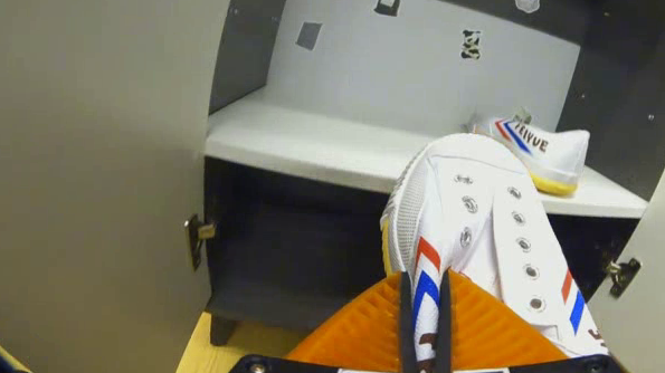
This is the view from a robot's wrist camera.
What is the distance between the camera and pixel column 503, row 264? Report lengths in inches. about 5.6 inches
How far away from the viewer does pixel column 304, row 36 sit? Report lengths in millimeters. about 505 millimeters
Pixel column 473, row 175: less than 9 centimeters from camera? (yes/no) no
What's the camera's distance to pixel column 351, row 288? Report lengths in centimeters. about 40.7 centimeters
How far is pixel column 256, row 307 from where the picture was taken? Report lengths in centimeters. about 35.4 centimeters
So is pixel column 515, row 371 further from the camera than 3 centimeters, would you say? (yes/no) yes
